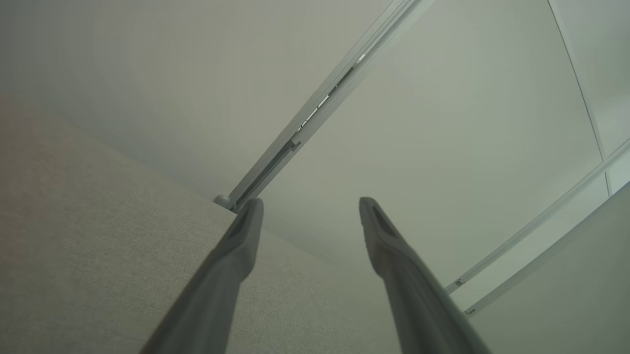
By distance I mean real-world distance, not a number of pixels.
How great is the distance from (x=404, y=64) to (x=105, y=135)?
0.77 meters

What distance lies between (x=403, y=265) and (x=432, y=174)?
0.83 m

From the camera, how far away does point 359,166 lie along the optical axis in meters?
0.75

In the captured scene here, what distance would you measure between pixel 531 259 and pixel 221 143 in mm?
1193

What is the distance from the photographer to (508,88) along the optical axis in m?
0.71

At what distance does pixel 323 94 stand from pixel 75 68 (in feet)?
1.81

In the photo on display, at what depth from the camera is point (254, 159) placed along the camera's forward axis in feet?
2.19

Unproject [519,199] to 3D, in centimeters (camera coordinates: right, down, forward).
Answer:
(81.2, 4.6, 93.2)

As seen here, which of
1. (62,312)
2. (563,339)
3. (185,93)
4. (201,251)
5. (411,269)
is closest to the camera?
(411,269)

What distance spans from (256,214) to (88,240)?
0.727 feet

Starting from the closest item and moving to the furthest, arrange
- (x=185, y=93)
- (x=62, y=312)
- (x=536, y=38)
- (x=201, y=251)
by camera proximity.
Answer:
(x=62, y=312), (x=201, y=251), (x=185, y=93), (x=536, y=38)

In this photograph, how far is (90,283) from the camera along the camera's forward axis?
0.612ft

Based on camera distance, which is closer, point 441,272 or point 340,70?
point 340,70

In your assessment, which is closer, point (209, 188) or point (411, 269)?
point (411, 269)

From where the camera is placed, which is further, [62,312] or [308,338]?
[308,338]

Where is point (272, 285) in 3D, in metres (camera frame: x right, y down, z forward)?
(-0.064, 0.143, 0.350)

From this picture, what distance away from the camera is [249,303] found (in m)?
0.29

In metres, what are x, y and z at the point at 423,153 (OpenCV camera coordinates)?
(0.343, -0.111, 0.768)

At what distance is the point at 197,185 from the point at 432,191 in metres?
0.77

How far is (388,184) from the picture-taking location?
2.633 feet

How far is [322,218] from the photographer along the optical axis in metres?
0.82

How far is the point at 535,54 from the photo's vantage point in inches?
26.49

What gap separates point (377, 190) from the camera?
805mm
